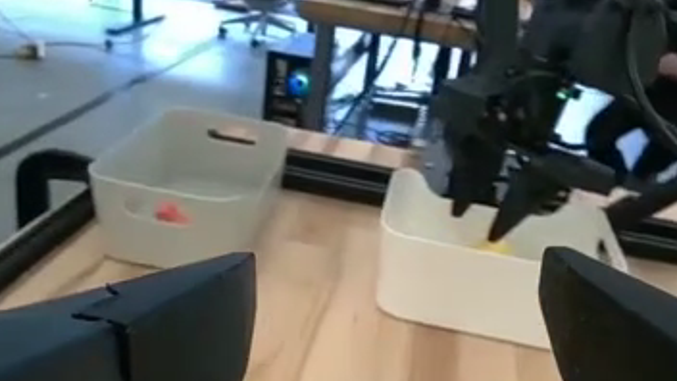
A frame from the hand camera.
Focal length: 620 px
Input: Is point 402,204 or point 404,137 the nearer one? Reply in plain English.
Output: Point 402,204 is closest.
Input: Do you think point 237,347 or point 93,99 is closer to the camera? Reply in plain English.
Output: Should be point 237,347.
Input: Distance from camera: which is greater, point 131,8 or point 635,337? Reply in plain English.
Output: It's point 131,8.
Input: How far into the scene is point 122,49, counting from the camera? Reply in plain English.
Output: Point 122,49 sits about 14 feet away.
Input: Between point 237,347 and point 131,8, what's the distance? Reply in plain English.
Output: Estimated: 17 feet.
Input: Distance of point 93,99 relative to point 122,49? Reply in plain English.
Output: Looks like 3 feet.
